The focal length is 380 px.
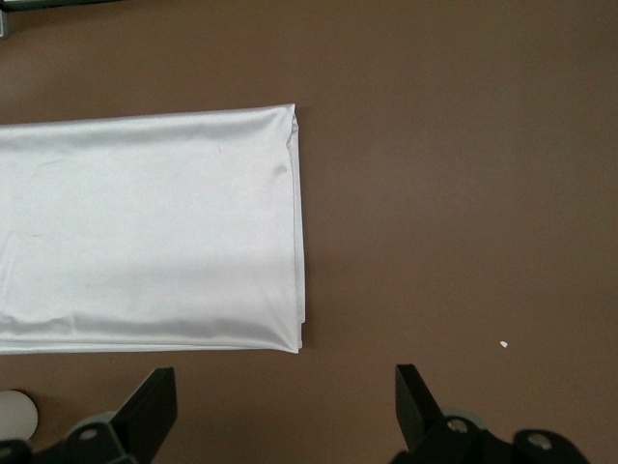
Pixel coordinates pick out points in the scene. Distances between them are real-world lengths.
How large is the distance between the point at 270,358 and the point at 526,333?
367 millimetres

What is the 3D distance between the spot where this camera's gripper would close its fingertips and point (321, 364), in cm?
40.7

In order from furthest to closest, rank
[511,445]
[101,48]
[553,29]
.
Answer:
[101,48]
[553,29]
[511,445]

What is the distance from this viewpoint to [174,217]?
0.55m

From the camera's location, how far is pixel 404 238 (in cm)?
53.1

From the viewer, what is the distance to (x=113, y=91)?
560 millimetres

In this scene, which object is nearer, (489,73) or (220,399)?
(489,73)

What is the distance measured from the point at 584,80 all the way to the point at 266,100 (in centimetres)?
43.7

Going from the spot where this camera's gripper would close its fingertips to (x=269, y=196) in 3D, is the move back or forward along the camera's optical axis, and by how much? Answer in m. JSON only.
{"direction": "forward", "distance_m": 0.374}

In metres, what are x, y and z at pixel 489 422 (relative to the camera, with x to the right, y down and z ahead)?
(0.254, 0.271, 0.530)

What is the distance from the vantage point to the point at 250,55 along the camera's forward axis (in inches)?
21.29

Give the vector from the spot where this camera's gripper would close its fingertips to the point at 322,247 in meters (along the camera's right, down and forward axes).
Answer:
(0.026, -0.039, 0.378)

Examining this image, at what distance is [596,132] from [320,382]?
519mm

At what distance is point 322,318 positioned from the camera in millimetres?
545

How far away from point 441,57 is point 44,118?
599mm

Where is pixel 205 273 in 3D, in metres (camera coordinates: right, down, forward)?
(-0.156, 0.058, 0.551)

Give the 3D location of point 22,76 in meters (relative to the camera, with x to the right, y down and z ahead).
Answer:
(-0.445, -0.242, 0.571)

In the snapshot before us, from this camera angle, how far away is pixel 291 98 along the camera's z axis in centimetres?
53.7

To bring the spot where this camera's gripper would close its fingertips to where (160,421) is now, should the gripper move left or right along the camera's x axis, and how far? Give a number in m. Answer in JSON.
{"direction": "left", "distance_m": 0.044}

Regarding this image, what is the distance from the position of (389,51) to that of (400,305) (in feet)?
1.18

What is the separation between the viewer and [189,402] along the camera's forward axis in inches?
22.29

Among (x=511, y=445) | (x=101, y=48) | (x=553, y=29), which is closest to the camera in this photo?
(x=511, y=445)

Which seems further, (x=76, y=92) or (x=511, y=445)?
(x=76, y=92)

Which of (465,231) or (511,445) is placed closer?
(511,445)

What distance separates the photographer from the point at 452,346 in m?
0.53

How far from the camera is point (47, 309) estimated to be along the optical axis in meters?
0.57

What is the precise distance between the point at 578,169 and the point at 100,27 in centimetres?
72.2
